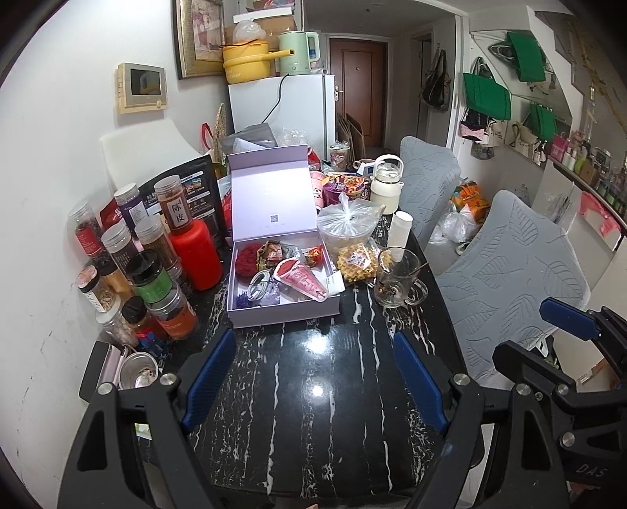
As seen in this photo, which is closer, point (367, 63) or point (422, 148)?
point (422, 148)

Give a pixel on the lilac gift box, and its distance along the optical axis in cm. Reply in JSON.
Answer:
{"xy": [282, 309], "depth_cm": 45.5}

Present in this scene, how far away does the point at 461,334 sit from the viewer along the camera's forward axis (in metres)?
0.603

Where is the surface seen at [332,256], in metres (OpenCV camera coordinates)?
(0.050, -0.020, 0.578)

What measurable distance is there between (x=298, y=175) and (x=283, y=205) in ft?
0.337

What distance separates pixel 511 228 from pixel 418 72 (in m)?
2.969

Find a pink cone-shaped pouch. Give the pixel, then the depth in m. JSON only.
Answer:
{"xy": [300, 280], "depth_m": 0.488}

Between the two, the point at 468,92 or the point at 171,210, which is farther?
the point at 468,92

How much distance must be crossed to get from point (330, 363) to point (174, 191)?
0.446 metres

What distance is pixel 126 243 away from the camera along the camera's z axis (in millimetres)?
348

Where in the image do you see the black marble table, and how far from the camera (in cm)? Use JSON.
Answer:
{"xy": [314, 392], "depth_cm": 37.4}

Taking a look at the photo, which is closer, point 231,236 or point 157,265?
point 157,265

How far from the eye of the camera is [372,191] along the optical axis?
72.3 centimetres

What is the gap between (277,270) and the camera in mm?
530

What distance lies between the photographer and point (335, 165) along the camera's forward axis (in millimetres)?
960

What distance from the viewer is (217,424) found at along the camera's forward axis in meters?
0.324

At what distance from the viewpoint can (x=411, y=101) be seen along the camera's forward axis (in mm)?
2535

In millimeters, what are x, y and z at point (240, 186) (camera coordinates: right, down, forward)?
(-200, -219, 622)

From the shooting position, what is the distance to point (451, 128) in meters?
1.513

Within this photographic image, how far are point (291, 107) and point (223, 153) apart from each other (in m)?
0.475

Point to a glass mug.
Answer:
[396,278]
